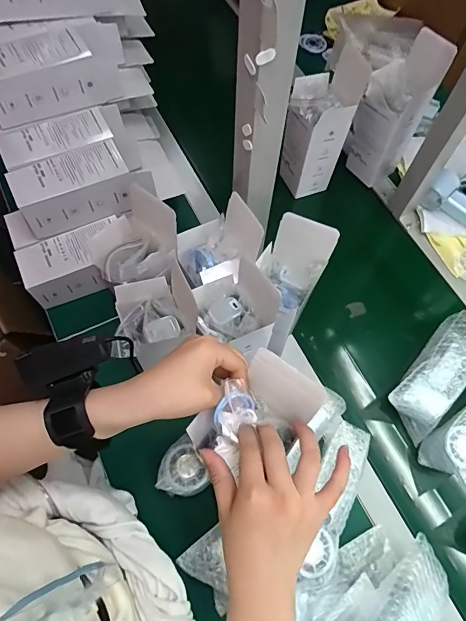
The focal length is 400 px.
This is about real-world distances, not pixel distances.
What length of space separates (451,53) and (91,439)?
0.704m

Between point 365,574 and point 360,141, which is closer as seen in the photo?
point 365,574

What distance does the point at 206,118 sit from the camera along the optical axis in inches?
65.65

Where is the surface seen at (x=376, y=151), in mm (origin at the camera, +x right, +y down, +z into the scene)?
(264, -288, 718)

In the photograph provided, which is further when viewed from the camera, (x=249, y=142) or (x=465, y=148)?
(x=465, y=148)

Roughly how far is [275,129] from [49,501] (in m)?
0.451

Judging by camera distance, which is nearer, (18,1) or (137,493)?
(137,493)

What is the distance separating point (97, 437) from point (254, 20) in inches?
14.05

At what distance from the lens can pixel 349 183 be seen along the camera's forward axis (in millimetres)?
825

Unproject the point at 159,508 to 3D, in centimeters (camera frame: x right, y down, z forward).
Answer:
(-9.3, 25.6, 51.2)

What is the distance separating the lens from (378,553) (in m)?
0.476

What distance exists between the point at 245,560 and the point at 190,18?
1496 mm

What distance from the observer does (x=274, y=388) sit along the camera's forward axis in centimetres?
34.6

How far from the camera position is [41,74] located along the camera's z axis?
0.587 meters

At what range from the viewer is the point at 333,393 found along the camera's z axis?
1.837 ft

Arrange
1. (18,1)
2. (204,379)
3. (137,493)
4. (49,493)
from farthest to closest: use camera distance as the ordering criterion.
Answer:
(18,1) → (137,493) → (49,493) → (204,379)

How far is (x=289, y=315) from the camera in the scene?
50.5 centimetres

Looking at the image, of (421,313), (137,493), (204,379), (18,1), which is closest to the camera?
(204,379)

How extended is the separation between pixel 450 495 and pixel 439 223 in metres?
0.487

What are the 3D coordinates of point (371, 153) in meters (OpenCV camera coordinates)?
(0.257, -0.289, 0.726)

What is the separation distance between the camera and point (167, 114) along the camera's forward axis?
164.1 centimetres

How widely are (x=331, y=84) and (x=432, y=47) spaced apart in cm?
15.4

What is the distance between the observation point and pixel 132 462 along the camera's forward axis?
504 mm
